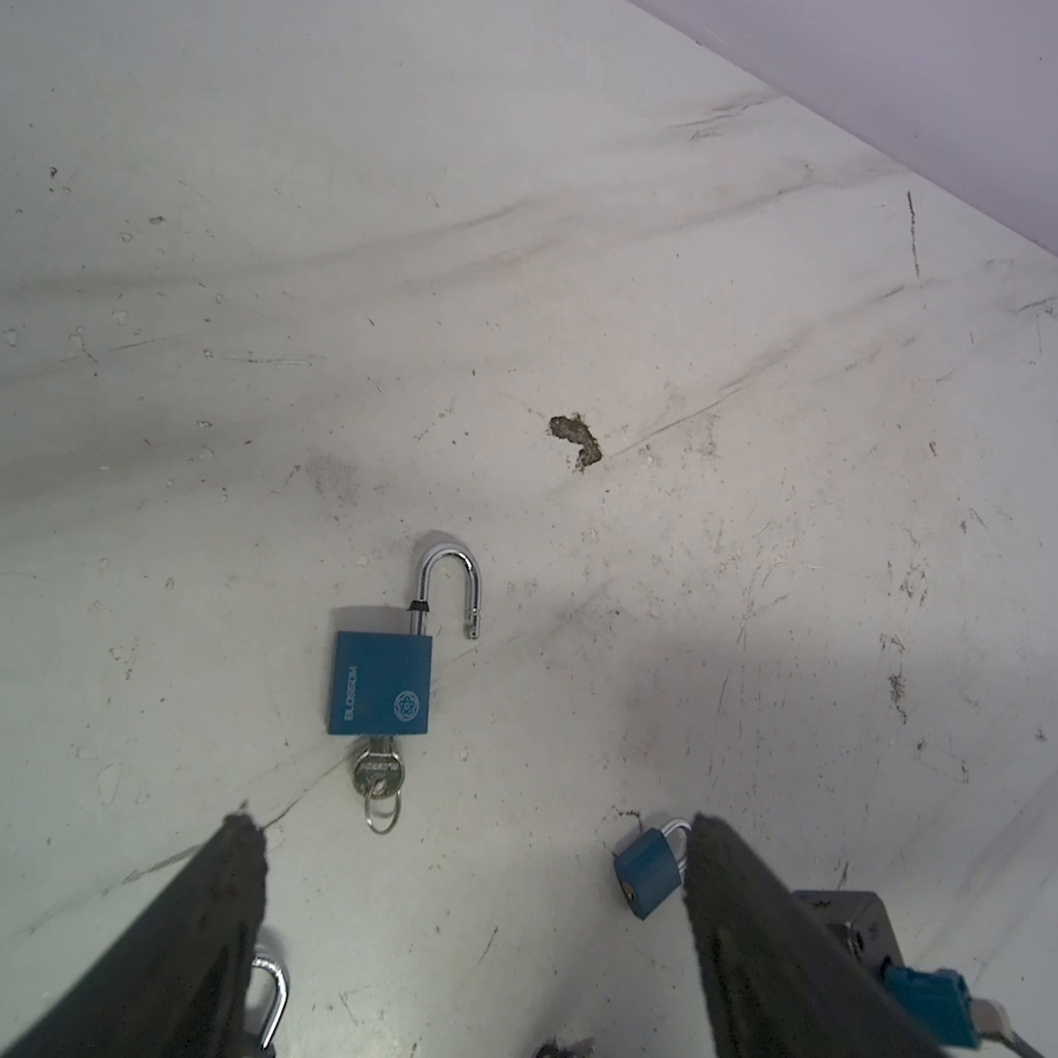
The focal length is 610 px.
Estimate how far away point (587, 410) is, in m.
0.307
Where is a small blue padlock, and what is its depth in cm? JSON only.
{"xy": [382, 679], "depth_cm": 22.6}
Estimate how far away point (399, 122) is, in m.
0.290
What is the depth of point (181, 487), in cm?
22.2
